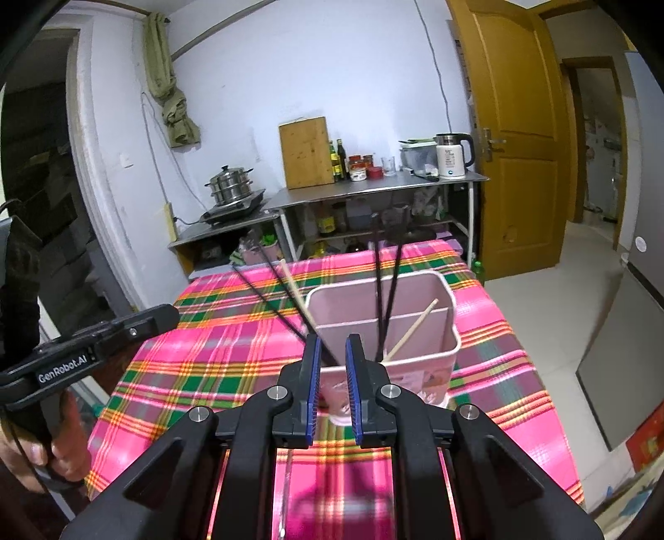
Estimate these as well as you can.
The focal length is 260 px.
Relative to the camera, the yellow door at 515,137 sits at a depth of 100.8 cm.
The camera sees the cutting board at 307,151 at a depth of 145.5 cm.
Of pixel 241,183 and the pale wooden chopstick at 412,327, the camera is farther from pixel 241,183.
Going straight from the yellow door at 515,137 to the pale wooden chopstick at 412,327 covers 154.2 cm.
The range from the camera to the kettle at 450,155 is 105.3 cm.
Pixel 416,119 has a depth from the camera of 134.2 cm.
